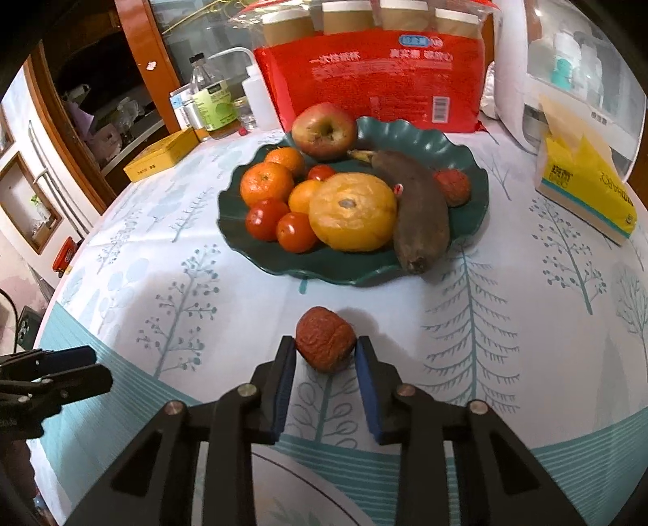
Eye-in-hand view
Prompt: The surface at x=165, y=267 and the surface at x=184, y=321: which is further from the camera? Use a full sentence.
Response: Given the surface at x=165, y=267 and the surface at x=184, y=321, the farther one from the lens is the surface at x=165, y=267.

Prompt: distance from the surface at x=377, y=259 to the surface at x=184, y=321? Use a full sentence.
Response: The actual distance between the surface at x=377, y=259 and the surface at x=184, y=321 is close to 5.9 inches.

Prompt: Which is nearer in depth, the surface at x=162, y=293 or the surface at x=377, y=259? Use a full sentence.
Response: Of the surface at x=377, y=259 and the surface at x=162, y=293, the one nearer the lens is the surface at x=377, y=259.

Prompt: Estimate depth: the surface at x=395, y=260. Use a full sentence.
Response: The distance between the lens and the surface at x=395, y=260 is 5.3 inches.

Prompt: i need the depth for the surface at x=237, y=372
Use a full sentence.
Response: The surface at x=237, y=372 sits 5.5 inches from the camera.

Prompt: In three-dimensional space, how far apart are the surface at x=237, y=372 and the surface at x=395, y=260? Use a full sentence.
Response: The direct distance between the surface at x=237, y=372 and the surface at x=395, y=260 works out to 4.6 inches.

